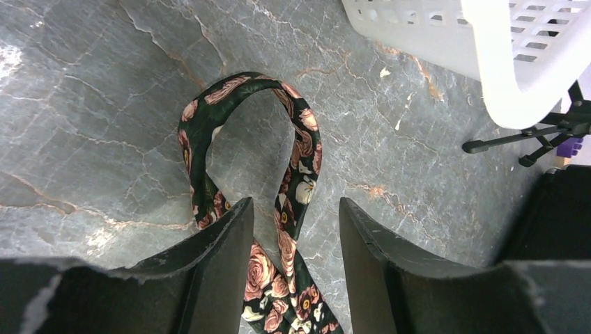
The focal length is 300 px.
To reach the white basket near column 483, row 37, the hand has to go right.
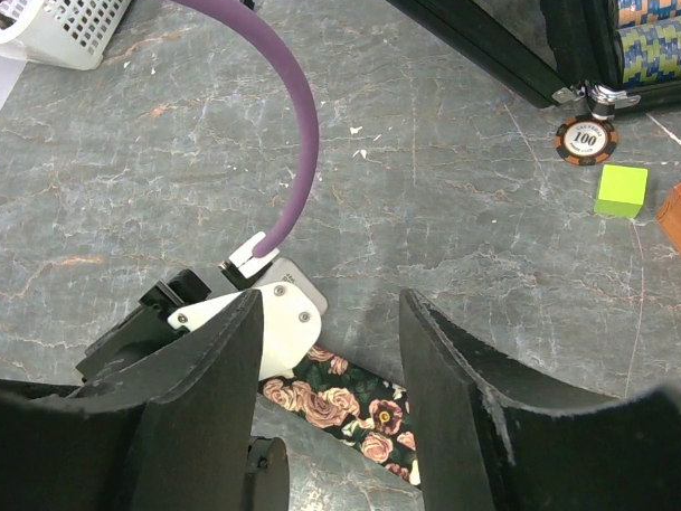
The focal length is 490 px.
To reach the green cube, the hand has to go right.
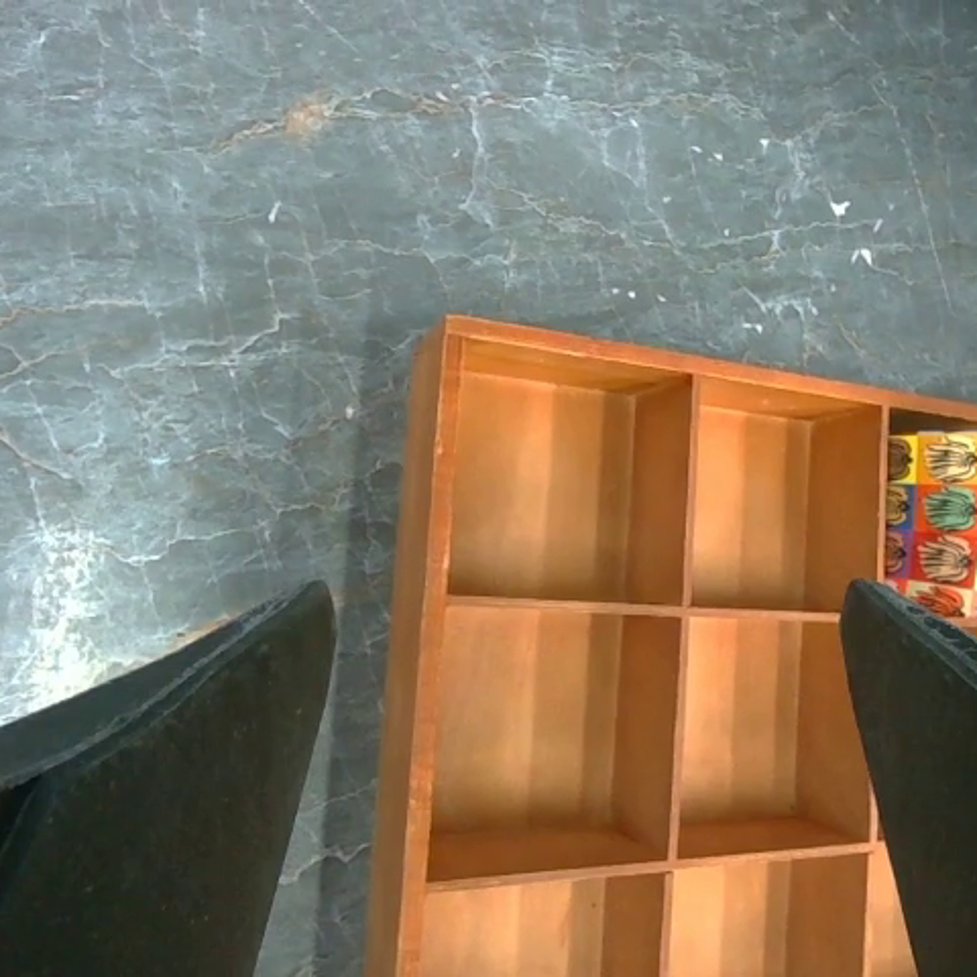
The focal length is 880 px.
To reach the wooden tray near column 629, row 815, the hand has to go right.
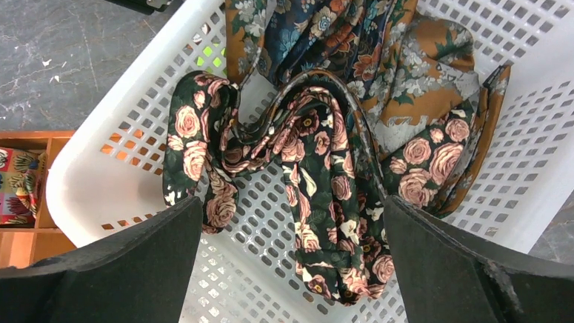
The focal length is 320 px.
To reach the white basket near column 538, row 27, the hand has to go right.
